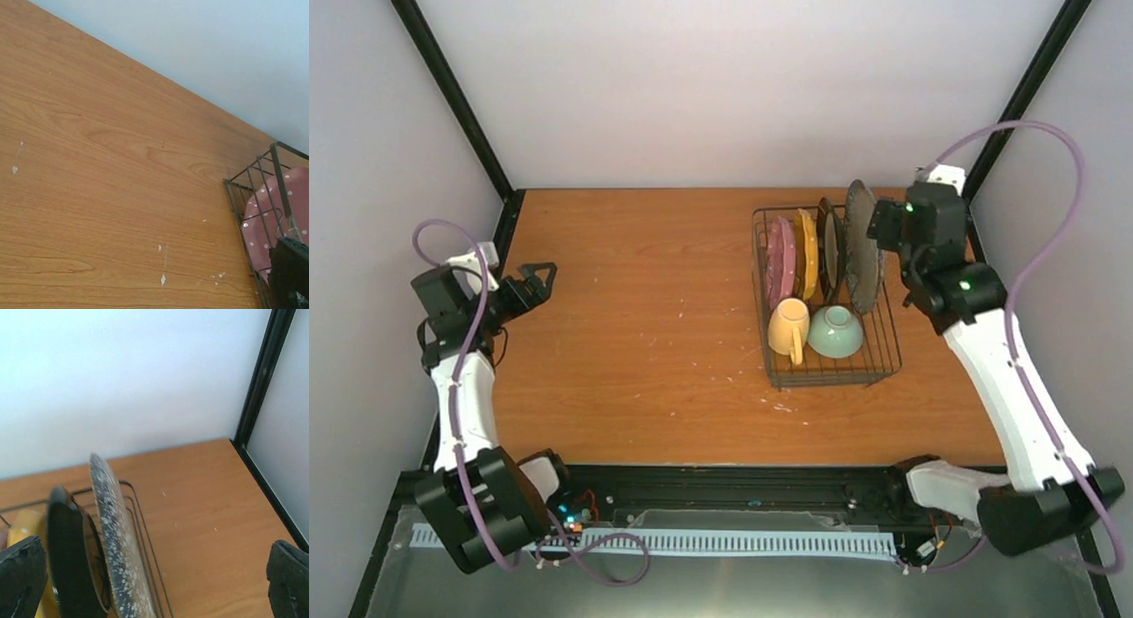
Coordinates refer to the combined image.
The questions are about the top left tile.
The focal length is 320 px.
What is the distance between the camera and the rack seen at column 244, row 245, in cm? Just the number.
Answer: 55.1
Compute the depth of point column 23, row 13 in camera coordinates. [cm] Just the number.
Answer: 43.5
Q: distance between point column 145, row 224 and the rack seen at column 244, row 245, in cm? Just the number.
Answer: 21.5
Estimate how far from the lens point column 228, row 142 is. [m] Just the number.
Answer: 0.683
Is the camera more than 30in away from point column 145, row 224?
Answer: nope
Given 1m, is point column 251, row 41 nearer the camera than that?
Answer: yep
